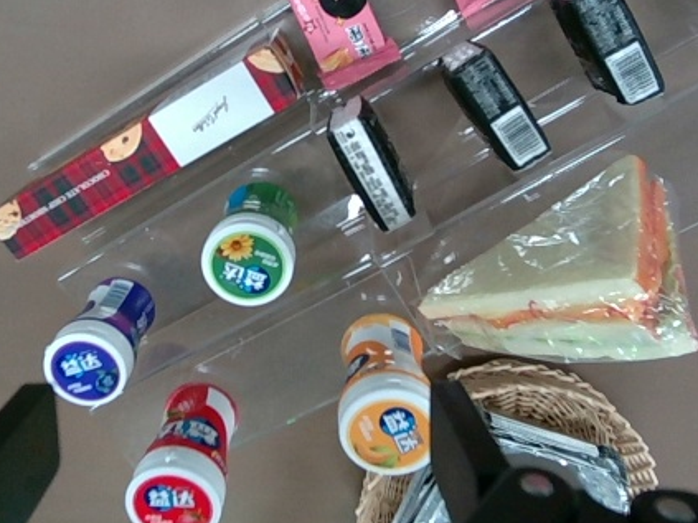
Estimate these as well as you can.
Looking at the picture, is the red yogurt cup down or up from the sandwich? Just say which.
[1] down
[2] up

1

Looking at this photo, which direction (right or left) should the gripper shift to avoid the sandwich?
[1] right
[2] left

2

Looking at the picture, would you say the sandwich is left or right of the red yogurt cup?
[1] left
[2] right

2

